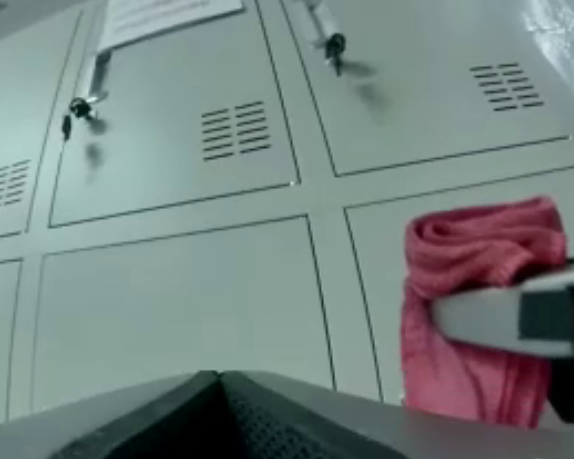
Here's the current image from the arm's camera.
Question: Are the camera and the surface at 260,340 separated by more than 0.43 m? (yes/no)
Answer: no

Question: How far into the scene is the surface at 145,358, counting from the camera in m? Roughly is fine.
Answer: Depth: 0.24 m.

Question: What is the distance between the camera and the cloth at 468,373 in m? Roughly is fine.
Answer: 0.15 m or so.

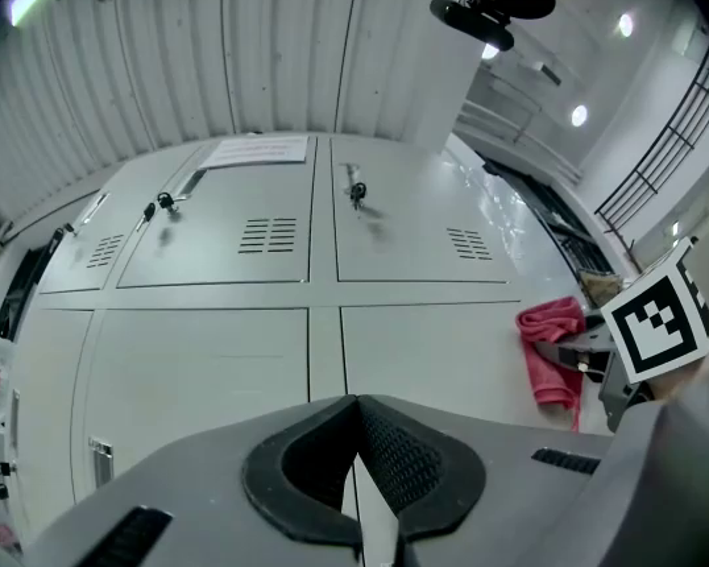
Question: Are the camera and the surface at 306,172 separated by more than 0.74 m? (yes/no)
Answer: no

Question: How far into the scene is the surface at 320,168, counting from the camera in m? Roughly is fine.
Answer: Depth: 0.34 m.

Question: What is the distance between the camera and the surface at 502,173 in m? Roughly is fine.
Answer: 2.82 m or so.

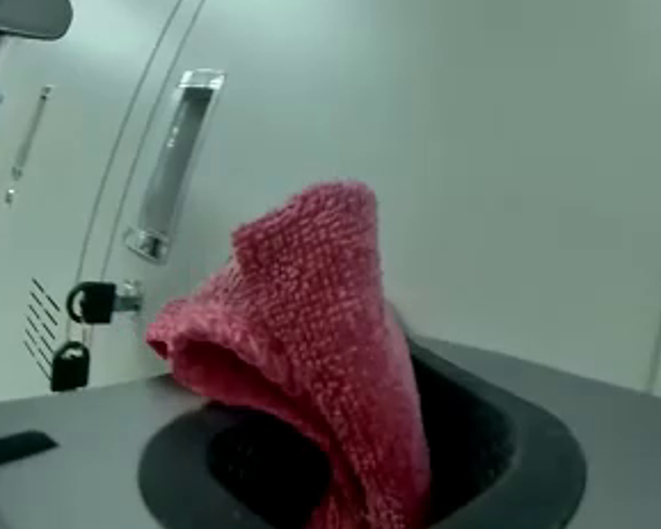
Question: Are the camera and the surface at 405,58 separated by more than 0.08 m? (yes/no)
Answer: yes

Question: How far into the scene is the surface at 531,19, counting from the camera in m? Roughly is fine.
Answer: Depth: 0.09 m.

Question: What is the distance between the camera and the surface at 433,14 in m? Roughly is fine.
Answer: 0.11 m or so.

